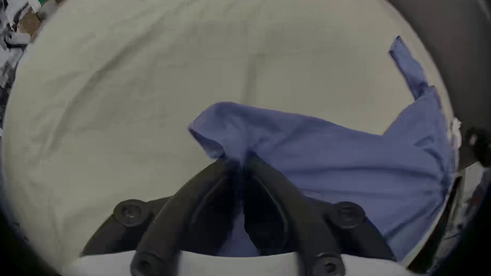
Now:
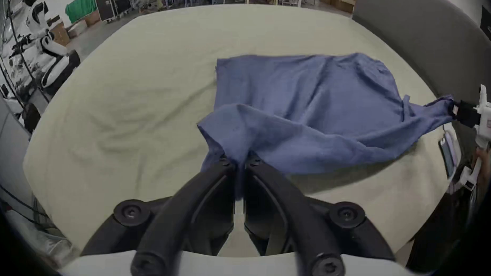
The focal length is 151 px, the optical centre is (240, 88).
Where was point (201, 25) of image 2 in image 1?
out of view
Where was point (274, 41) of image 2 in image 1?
out of view
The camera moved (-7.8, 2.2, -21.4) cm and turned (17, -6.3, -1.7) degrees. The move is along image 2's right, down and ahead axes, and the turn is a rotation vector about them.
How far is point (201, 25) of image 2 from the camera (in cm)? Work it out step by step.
In image 1: out of view, so can't triangulate
Depth ≈ 73.7 cm
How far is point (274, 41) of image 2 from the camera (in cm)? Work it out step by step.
In image 1: out of view, so can't triangulate
Depth ≈ 57.5 cm
